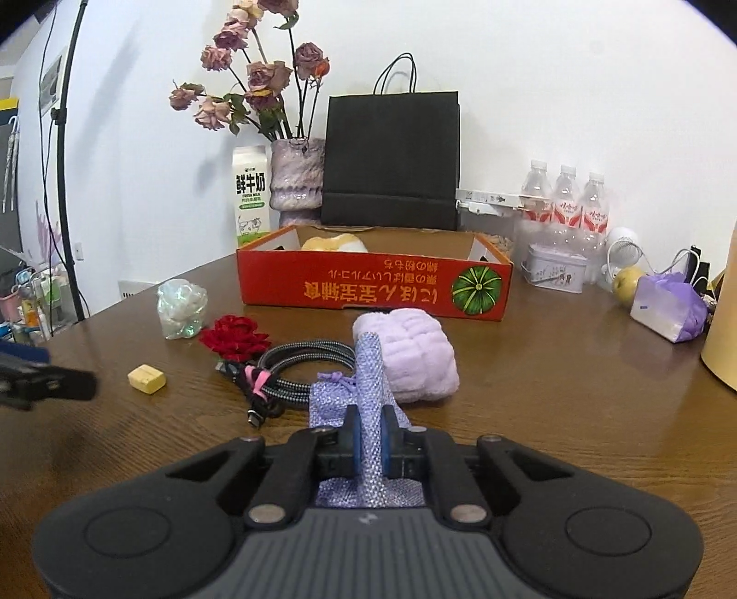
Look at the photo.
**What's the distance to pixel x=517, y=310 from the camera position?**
Maybe 418 mm.

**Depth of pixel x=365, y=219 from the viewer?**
Roughly 605 mm.

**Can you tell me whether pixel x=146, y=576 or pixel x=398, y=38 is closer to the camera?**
It looks like pixel x=146, y=576 is nearer.

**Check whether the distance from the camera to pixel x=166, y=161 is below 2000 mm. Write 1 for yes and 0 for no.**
1

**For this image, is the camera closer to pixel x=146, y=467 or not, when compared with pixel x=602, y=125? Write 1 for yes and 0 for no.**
1

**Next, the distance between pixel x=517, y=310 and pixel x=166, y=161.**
Roughly 1028 mm in a straight line.

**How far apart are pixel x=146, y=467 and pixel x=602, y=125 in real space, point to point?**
Around 841 mm.

